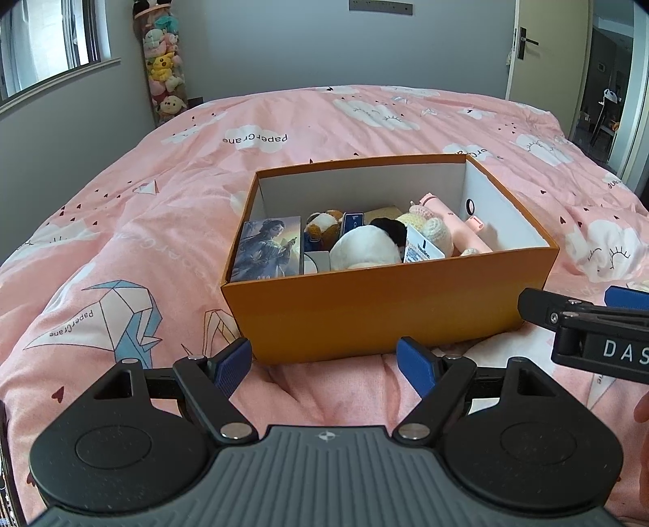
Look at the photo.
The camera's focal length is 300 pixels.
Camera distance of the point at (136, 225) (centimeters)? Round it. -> 33
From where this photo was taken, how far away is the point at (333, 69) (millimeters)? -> 1696
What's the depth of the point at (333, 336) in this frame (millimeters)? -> 241
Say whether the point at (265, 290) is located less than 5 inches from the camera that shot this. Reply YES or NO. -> NO.
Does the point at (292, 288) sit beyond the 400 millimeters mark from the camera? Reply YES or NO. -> NO.
